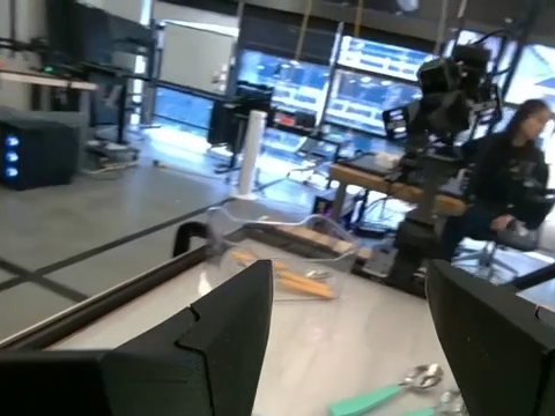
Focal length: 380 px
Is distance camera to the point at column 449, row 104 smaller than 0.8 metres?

Yep.

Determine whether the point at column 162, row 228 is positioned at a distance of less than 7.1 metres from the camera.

Yep.

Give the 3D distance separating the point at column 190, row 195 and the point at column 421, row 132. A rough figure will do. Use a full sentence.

As the crow flies, the point at column 190, row 195 to the point at column 421, row 132 is 3.2 metres.

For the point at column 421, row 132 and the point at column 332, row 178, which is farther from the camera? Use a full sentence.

Out of the point at column 421, row 132 and the point at column 332, row 178, the one further from the camera is the point at column 332, row 178.

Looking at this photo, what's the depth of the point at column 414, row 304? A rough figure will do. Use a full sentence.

Seen from the camera, the point at column 414, row 304 lies at a depth of 0.7 metres.

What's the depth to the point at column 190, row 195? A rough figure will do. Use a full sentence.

The z-distance from the camera to the point at column 190, row 195 is 3.6 metres.

